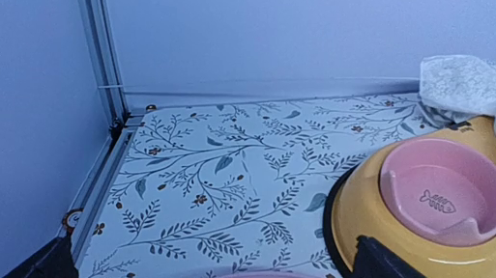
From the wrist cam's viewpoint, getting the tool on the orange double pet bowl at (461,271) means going down.
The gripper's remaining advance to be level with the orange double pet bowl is 3.2 centimetres.
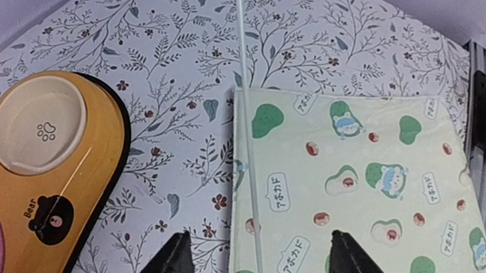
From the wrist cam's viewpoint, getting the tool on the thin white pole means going down.
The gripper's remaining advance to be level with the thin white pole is 11.7 centimetres.
